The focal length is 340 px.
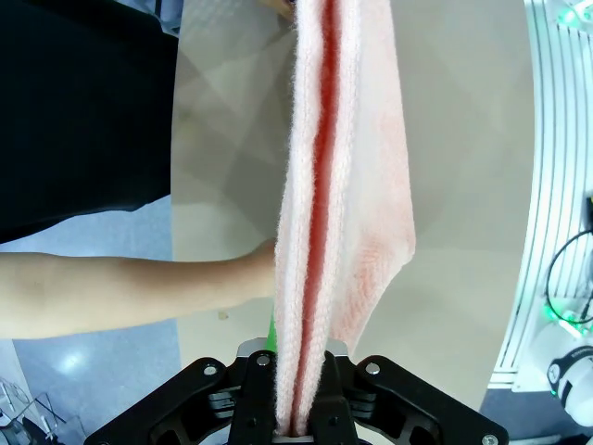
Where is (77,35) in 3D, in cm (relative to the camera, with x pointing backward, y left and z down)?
(-31.8, 28.3, -24.9)

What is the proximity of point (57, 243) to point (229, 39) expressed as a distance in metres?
2.05

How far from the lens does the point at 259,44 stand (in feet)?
1.60

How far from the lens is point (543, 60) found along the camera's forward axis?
0.49 m

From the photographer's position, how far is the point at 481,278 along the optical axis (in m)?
0.47

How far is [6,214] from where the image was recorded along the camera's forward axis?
303 millimetres

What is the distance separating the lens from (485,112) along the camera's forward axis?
0.42 meters

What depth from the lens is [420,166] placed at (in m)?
0.46

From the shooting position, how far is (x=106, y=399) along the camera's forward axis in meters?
2.00

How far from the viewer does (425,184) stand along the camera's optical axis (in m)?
0.47

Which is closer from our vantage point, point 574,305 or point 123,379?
point 574,305

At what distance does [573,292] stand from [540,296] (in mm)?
92

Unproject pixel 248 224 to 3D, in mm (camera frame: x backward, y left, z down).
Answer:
(-542, 76, -5)

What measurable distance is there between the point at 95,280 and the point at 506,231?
0.56 m

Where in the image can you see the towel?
(319, 185)

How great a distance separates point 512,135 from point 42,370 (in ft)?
11.29

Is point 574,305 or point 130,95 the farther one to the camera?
point 574,305

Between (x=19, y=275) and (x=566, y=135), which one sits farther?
(x=566, y=135)
